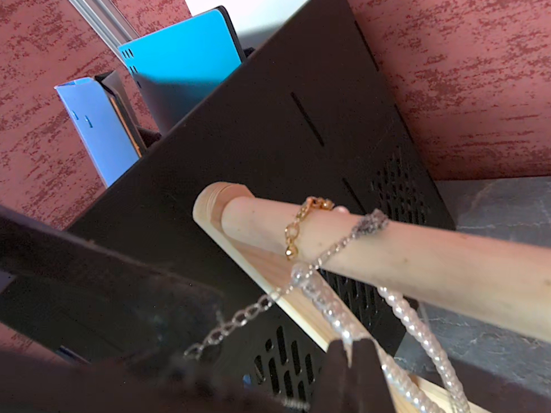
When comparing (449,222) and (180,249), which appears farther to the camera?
(449,222)

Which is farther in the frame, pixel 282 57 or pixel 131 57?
pixel 131 57

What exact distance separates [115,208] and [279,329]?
13.1 cm

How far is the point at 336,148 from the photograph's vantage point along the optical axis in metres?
0.271

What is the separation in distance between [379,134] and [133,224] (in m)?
0.189

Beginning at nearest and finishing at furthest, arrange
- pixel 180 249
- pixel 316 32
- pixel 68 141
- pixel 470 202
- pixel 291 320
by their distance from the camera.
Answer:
pixel 180 249, pixel 316 32, pixel 291 320, pixel 470 202, pixel 68 141

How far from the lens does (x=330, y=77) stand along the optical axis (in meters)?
0.257

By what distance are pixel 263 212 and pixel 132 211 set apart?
77mm

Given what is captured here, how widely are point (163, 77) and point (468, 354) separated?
1.109 ft

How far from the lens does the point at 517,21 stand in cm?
27.2

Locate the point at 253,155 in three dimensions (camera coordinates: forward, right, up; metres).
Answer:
(0.231, -0.012, 0.029)

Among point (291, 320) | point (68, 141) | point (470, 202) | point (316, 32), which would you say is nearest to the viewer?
point (316, 32)

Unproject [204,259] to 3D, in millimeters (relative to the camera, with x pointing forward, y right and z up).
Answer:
(226, -36, -25)

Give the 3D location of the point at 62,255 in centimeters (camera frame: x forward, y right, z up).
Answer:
(9.5, -4.5, -0.9)

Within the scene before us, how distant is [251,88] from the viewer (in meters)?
0.223

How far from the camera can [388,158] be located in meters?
0.308

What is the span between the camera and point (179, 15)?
1.685ft

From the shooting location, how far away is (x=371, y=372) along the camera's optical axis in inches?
3.28

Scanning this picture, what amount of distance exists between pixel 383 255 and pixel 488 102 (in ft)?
1.078

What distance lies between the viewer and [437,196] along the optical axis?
358mm

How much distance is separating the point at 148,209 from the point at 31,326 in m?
0.060

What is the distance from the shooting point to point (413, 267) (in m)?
0.095
